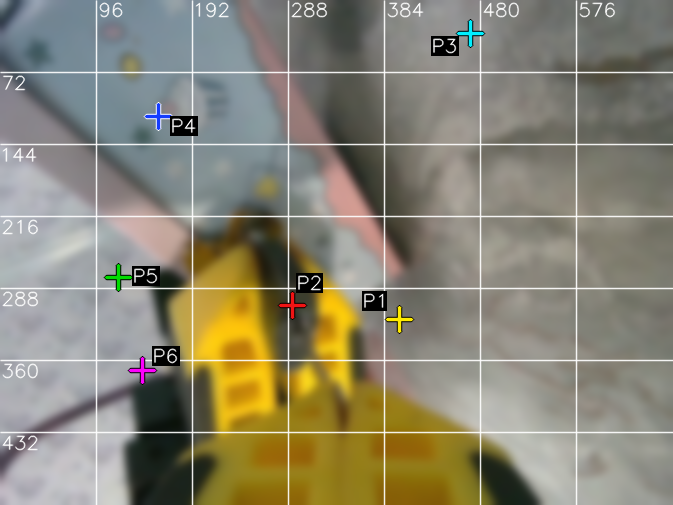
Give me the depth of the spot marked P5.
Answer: 83.6 cm
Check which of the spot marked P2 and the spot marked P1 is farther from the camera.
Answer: the spot marked P1
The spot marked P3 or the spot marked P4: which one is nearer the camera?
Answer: the spot marked P3
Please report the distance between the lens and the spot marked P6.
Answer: 78.2 cm
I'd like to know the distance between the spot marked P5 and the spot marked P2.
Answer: 84.3 cm
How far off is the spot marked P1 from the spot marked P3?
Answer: 20.7 cm
